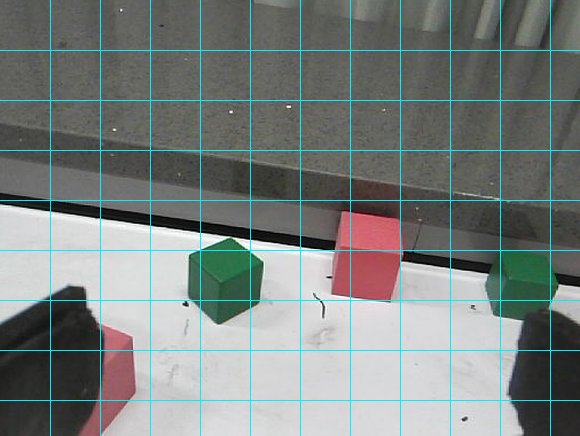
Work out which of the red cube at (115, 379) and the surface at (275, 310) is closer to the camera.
The red cube at (115, 379).
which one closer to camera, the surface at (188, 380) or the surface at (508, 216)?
The surface at (188, 380).
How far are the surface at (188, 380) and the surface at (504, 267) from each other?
Approx. 0.307 metres.
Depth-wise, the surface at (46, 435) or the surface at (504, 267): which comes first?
The surface at (46, 435).
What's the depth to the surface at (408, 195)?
Approx. 0.555 metres.
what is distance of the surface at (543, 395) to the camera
Approx. 0.089 metres.
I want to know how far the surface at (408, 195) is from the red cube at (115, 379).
Approx. 0.315 metres.
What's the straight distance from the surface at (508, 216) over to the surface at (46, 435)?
Approx. 0.535 metres.
